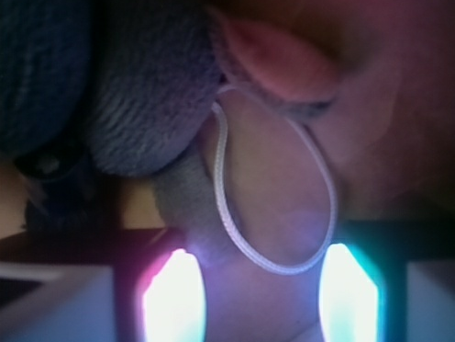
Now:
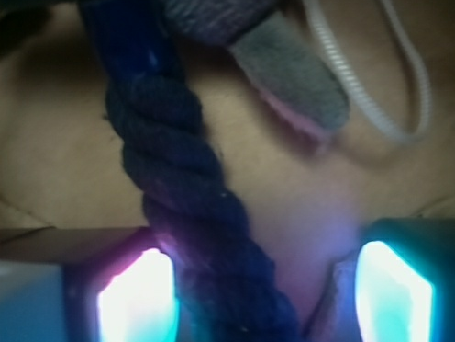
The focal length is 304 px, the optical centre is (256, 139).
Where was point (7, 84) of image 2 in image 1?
out of view
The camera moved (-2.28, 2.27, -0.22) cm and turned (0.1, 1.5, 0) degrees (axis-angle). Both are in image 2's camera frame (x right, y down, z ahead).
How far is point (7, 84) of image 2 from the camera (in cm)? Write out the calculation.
Match in image 1: out of view, so can't triangulate
Depth by eye ≈ 6.7 cm
